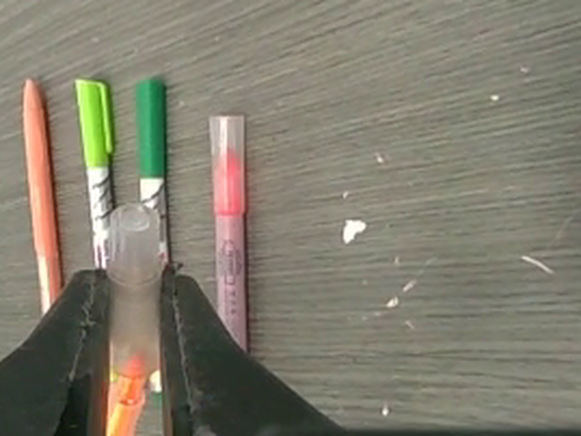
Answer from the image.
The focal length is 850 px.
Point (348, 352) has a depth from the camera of 31.1 cm.
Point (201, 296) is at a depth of 12.9 cm.
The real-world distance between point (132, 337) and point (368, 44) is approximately 18.1 cm.
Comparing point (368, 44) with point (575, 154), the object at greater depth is point (368, 44).
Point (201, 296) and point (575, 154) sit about 15.8 cm from each other.
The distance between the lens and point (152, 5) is 35.9 cm.
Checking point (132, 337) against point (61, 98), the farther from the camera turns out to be point (61, 98).
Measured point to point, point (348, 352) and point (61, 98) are 19.5 cm apart.
